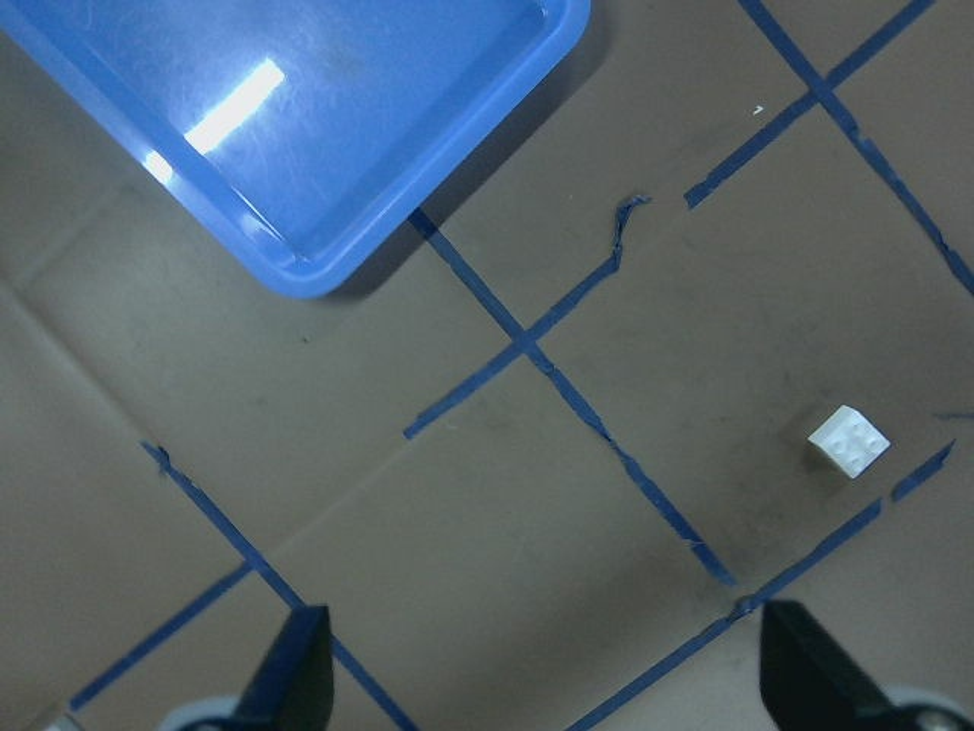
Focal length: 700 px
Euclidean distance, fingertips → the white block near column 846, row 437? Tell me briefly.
35.1 centimetres in a straight line.
